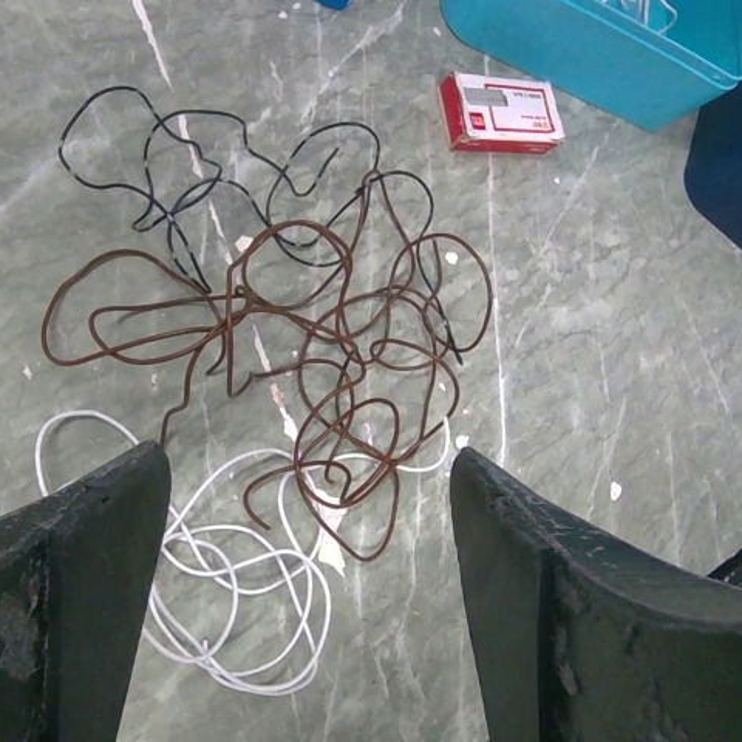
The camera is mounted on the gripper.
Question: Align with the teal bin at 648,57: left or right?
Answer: right

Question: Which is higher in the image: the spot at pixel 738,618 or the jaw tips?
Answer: the jaw tips

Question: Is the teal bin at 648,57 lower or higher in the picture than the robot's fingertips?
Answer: higher

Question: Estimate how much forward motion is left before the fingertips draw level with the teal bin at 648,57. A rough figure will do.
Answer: 0.29 metres

